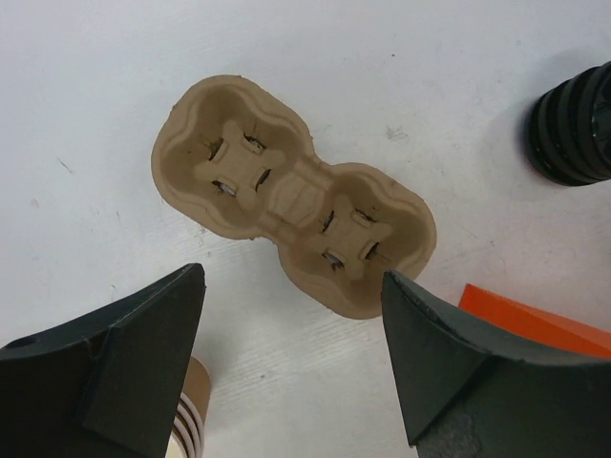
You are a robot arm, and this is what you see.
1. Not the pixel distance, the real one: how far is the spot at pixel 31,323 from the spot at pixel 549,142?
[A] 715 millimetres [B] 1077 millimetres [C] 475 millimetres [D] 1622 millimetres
[C] 475 millimetres
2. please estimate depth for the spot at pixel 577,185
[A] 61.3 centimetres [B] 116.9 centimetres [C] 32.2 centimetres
[C] 32.2 centimetres
